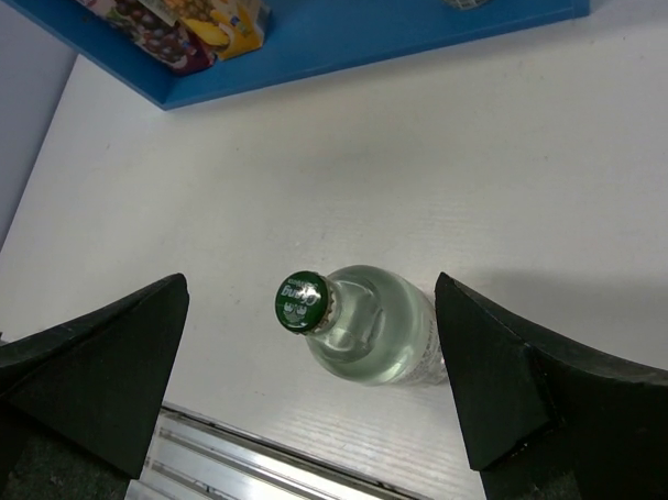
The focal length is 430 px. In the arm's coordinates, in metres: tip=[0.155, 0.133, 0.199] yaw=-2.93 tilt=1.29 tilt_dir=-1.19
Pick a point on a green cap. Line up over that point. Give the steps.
Green cap: pixel (302, 301)
Where the gripper would land: (398, 322)
Offset right in the picture ~ -0.024 m
Offset up in the picture ~ 0.004 m
Picture right, in the arm's axes = (cos(yaw), sin(yaw)) = (cos(-2.93), sin(-2.93)) = (-0.978, -0.210)
Picture up, in the arm's axes = (-sin(yaw), cos(yaw)) = (0.210, -0.978)
Move = offset right * picture right + offset up * picture up = -0.024 * (-0.978, -0.210) + 0.004 * (0.210, -0.978) = (0.024, 0.001) m
New position = tip + move = (0.155, 0.133) + (0.024, 0.001) = (0.179, 0.134) m
Length of the move = sqrt(0.024**2 + 0.001**2) = 0.024 m
Lined up before moving (within 0.02 m)? 0.024 >= 0.02, so no
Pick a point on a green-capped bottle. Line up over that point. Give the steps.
Green-capped bottle: pixel (365, 323)
Where the gripper would land: (398, 322)
Offset right in the picture ~ -0.011 m
Offset up in the picture ~ -0.002 m
Picture right, in the arm's axes = (cos(yaw), sin(yaw)) = (cos(-2.93), sin(-2.93)) = (-0.978, -0.210)
Picture up, in the arm's axes = (-sin(yaw), cos(yaw)) = (0.210, -0.978)
Move = offset right * picture right + offset up * picture up = -0.011 * (-0.978, -0.210) + (-0.002) * (0.210, -0.978) = (0.010, 0.004) m
New position = tip + move = (0.155, 0.133) + (0.010, 0.004) = (0.165, 0.137) m
Length of the move = sqrt(0.010**2 + 0.004**2) = 0.011 m
Lined up before moving (within 0.02 m)? 0.011 < 0.02, so yes
